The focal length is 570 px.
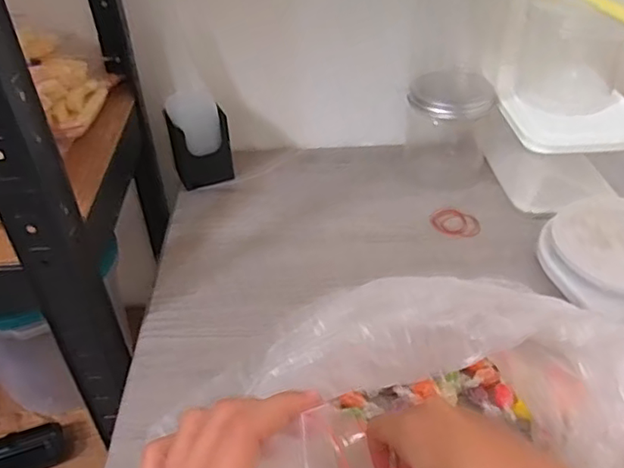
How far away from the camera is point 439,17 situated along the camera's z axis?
615mm

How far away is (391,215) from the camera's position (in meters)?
0.606

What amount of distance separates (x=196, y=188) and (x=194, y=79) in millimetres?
124

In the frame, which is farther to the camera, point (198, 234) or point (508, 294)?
point (198, 234)

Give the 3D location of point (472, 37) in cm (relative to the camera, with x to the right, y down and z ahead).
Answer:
(16.8, -20.7, 60.4)

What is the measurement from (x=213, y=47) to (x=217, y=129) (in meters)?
0.094

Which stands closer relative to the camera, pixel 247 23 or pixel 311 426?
pixel 311 426

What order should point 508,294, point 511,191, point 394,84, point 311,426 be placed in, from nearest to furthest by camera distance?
point 311,426 → point 508,294 → point 511,191 → point 394,84

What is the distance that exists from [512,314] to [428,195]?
0.321 meters

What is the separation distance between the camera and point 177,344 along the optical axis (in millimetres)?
469

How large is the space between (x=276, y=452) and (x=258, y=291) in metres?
0.266

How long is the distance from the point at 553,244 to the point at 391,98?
273mm

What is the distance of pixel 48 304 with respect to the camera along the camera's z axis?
1.459 ft

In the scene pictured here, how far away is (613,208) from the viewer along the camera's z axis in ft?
1.773

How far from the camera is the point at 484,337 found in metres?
0.311

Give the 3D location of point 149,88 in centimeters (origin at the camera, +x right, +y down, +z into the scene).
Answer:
(-18.5, -16.6, 65.5)

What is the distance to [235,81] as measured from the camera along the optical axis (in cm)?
67.3

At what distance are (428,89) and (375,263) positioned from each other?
0.647ft

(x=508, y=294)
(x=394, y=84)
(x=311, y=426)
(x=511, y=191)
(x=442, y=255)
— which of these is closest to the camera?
(x=311, y=426)

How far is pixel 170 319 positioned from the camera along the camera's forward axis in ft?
1.615

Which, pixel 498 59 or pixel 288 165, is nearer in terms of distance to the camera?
pixel 498 59

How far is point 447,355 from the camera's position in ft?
1.002

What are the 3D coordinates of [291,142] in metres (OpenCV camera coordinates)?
(-0.025, -0.114, 0.719)
